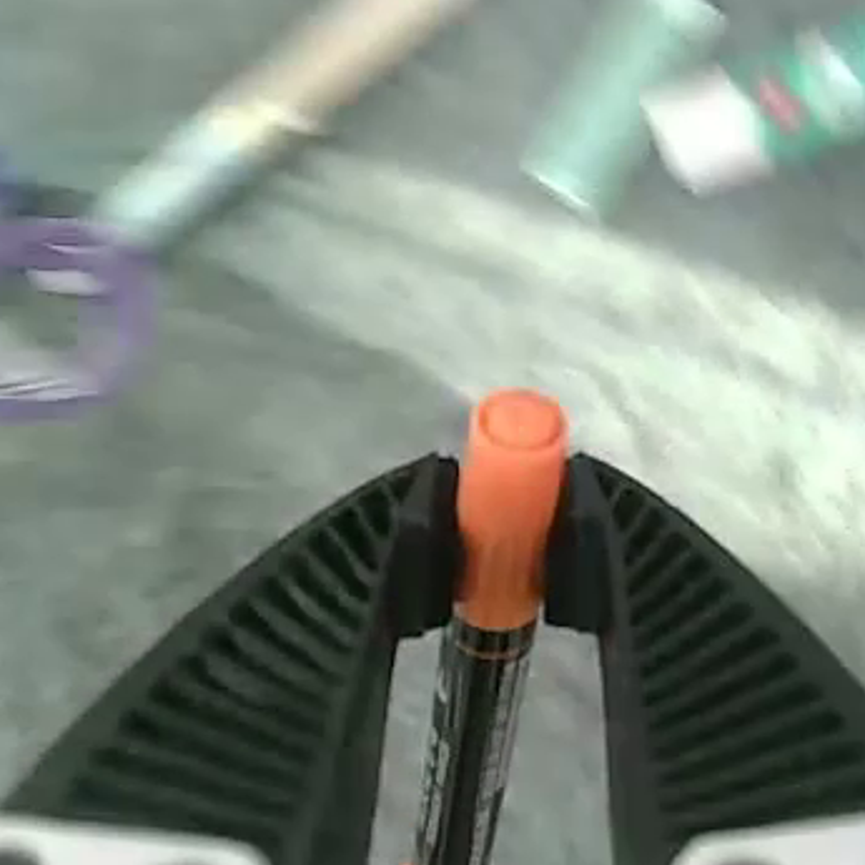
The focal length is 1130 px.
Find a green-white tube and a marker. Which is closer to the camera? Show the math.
Green-white tube: at (836, 86), depth ~ 26.1 cm
Marker: at (505, 510), depth ~ 12.2 cm
Depths: 12.2 < 26.1
Closer to the camera: marker
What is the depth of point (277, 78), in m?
0.297
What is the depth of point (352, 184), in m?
0.294
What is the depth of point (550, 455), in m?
0.121
